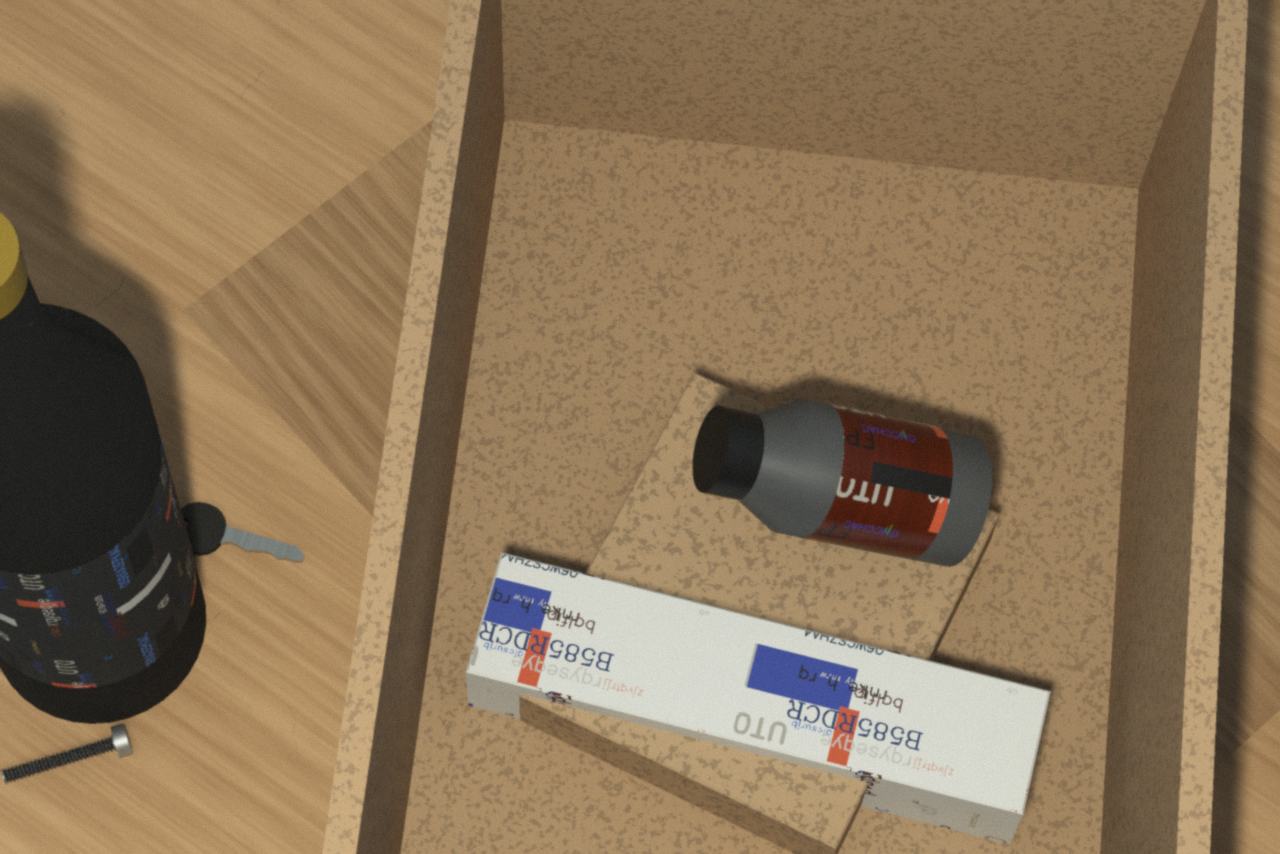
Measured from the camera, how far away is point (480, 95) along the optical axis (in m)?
1.14

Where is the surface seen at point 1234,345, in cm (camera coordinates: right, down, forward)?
(22.0, -3.0, 124.7)

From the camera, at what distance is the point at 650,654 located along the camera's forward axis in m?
1.15

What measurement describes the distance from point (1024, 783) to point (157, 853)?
29.9 centimetres

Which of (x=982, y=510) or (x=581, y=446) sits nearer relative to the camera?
(x=982, y=510)

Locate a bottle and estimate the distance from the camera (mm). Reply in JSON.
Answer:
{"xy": [849, 477], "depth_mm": 1122}

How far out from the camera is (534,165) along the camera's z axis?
1.26 metres

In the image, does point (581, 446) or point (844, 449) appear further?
point (581, 446)

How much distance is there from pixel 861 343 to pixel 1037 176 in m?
0.10

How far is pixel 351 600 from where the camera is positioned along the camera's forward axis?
1200 mm

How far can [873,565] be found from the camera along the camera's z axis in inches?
46.27

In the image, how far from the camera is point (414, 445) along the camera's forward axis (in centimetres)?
103.9

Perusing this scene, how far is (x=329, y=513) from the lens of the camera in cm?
121.2

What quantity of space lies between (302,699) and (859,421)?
0.22m

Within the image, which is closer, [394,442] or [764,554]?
[394,442]

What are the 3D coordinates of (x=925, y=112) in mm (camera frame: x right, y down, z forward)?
(104, -115, 1231)

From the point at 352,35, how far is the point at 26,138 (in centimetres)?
12.9

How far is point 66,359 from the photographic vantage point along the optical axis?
3.221ft

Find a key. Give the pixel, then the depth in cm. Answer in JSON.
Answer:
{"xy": [218, 533], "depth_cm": 120.4}
